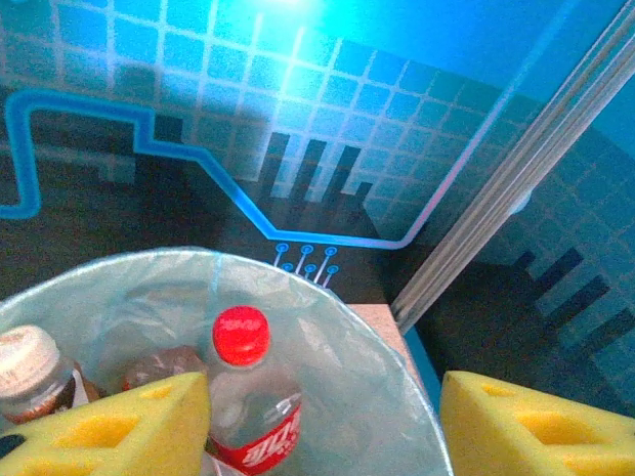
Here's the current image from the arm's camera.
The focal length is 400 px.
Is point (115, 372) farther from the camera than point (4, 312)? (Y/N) Y
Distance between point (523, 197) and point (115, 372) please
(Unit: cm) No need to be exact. Estimated: 50 centimeters.
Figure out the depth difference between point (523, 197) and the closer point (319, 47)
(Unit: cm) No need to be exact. Depth difference is 15 centimeters.
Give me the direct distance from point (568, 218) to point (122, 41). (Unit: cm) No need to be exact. 50 centimeters
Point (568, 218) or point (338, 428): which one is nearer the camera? I'd say point (338, 428).
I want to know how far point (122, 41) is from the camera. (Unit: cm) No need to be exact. Approximately 33 centimeters.
